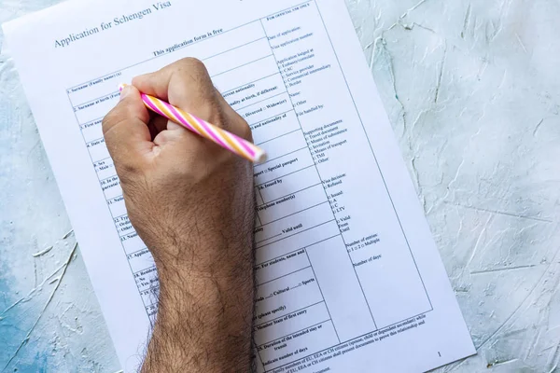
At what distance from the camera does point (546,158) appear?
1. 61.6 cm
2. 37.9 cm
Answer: 1
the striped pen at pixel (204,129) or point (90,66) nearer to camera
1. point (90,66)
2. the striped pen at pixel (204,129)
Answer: 2
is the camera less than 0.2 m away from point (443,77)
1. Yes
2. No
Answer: 2
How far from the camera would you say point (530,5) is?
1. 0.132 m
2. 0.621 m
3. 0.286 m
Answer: 2
